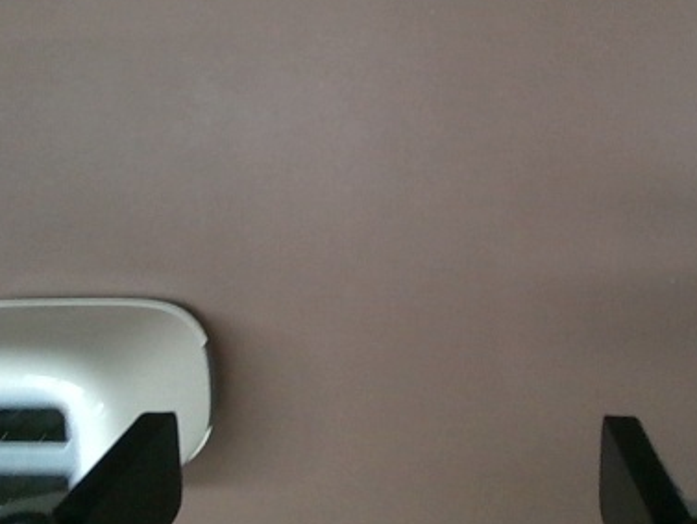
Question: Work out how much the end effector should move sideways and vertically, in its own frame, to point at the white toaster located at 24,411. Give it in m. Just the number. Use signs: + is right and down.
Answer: (-0.261, 0.113)

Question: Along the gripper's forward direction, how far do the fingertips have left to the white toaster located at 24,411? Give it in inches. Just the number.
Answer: 11.7

